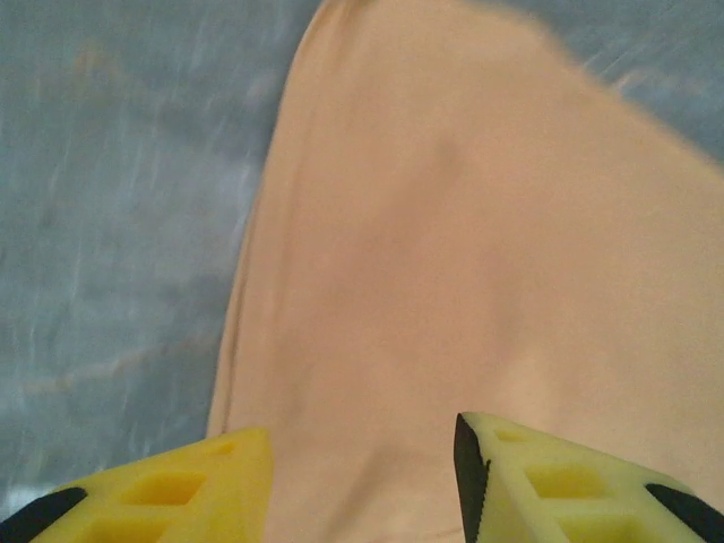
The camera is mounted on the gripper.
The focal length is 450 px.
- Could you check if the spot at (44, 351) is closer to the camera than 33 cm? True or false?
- True
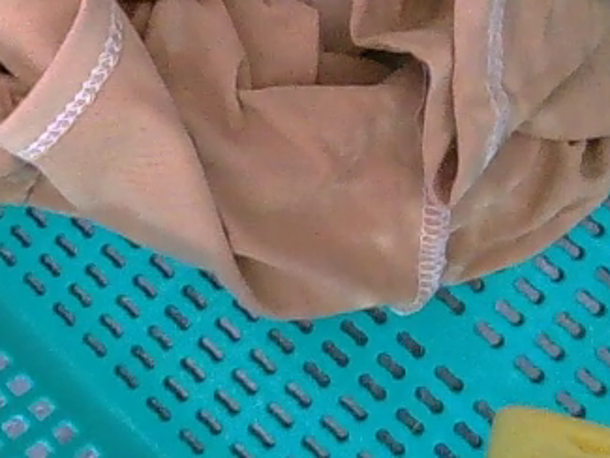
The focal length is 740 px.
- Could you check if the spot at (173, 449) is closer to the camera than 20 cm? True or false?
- False
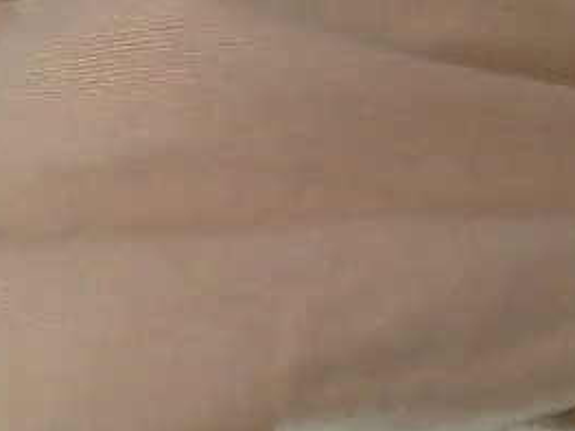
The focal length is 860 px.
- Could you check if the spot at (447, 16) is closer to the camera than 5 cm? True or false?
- False
